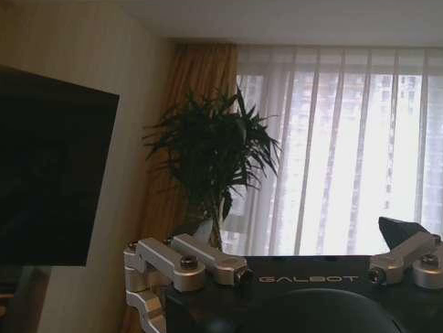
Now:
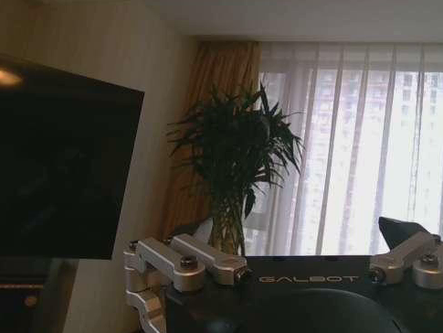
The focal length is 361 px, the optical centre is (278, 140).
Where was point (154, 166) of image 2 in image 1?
[131, 169]
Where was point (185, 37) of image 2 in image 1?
[162, 40]
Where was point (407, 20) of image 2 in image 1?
[381, 24]
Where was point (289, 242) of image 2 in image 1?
[267, 243]
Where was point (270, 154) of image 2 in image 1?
[247, 156]
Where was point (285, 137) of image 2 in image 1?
[262, 140]
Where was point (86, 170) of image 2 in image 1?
[59, 175]
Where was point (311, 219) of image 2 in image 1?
[290, 220]
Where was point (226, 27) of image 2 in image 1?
[203, 30]
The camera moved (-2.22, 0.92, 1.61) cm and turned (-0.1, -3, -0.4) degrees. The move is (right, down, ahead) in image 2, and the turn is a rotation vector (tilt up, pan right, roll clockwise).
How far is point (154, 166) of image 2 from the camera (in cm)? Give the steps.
Same point in image 1: (131, 169)
Lens distortion: small
Without the rotation = (131, 169) rotated by (0.1, 3, 0.4) degrees = (152, 167)
Disparity in x = 152 - 154 = -2 px, too small to triangulate
Estimated depth ~ 251.0 cm
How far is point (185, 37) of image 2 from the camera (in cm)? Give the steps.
Same point in image 1: (162, 40)
Lens distortion: small
Without the rotation = (162, 40) rotated by (0.1, 3, 0.4) degrees = (183, 40)
Disparity in y = 40 - 37 = 3 px, too small to triangulate
Estimated depth ~ 270.3 cm
